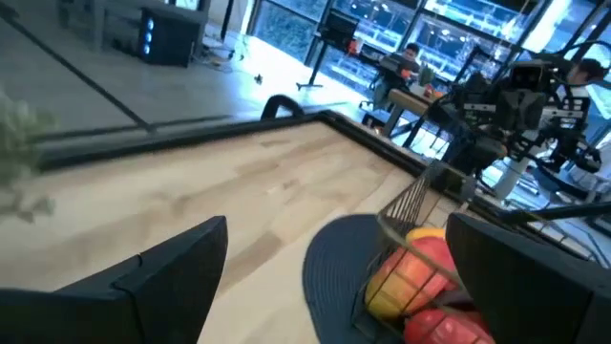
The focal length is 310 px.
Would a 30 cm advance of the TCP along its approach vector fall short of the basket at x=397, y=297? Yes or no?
No
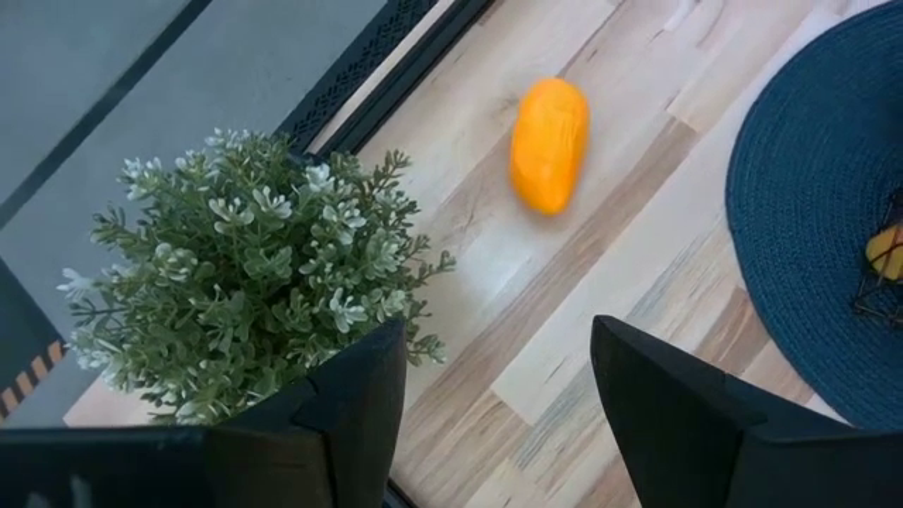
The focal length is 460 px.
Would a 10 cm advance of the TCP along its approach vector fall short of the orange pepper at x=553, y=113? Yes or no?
Yes
